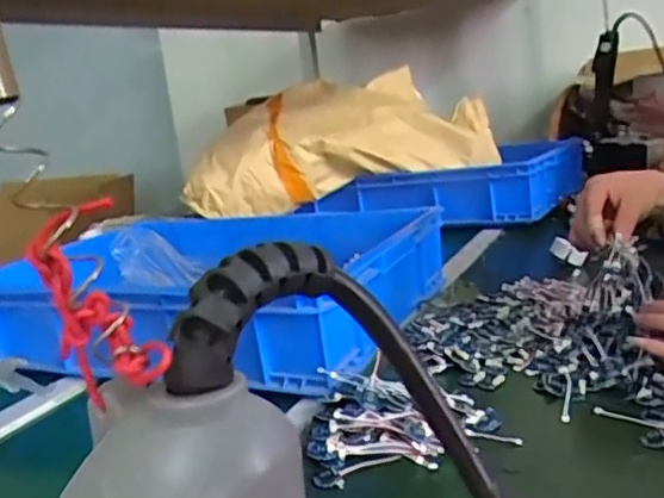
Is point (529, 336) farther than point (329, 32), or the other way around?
point (329, 32)

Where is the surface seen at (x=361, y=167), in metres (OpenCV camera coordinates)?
(0.063, -0.172, 1.443)

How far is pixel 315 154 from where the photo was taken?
140.1cm

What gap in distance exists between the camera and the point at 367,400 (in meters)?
0.644

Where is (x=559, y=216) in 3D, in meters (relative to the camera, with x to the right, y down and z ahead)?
(0.459, -0.066, 1.381)

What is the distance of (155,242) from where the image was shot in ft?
3.363

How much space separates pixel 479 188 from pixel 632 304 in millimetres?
638

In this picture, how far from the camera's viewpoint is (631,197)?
2.672 feet

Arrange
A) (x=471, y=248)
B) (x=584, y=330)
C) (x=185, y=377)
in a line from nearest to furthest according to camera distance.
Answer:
(x=185, y=377) < (x=584, y=330) < (x=471, y=248)

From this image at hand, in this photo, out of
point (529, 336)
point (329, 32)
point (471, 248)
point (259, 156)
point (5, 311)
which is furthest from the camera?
point (329, 32)

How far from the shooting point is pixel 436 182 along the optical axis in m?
1.369

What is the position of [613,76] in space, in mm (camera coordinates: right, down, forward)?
(710, -435, 1730)

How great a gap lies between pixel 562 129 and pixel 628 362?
150.1 centimetres

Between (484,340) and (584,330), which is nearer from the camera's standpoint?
(584,330)

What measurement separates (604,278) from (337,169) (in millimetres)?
804

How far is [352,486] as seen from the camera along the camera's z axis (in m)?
0.560

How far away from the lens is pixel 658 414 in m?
0.619

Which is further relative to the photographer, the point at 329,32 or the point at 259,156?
the point at 329,32

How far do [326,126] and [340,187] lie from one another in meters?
0.148

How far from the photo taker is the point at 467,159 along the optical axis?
1461 millimetres

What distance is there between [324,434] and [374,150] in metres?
0.935

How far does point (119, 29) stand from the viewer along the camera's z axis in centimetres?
264.8

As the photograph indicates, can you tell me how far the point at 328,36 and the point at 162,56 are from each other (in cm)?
76.5
